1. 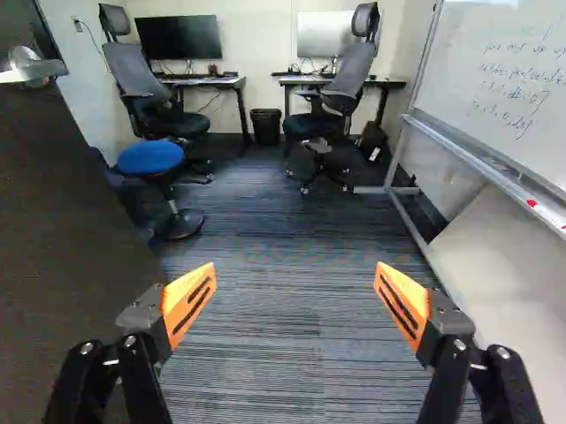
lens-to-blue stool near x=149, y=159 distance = 1.09m
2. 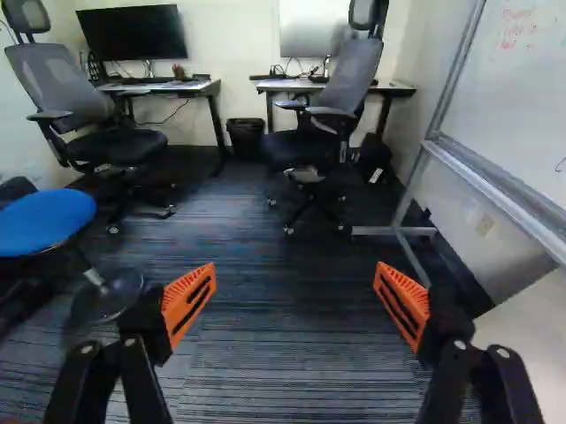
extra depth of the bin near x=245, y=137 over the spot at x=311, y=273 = 0.93m
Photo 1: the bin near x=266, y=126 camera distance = 2.57m
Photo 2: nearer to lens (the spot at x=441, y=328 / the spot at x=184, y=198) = The spot at x=441, y=328
